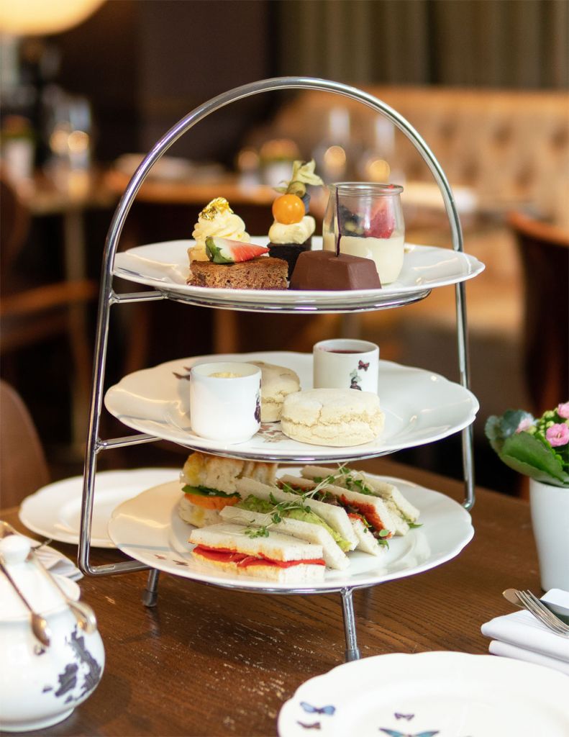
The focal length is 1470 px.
**The white bread sandwich near 257,553 length?**
3.8 inches

**Whats the length of the bottom tier plate near 403,556**
10.5 inches

**Edge to edge, how wide is the white bread sandwich near 257,553?**
1.2 inches

**Wider than 5 inches? I mean the three-tier cake stand. Answer yes or no.**
yes

**From end to end, how long is the top tier plate near 396,294?**
10.1 inches

**How far is it from the middle tier plate near 399,401 over to the bottom tier plate near 403,556?**
5.4 inches

**Compare the real-world size of the three-tier cake stand and the middle tier plate near 399,401. Which is larger?**
the three-tier cake stand

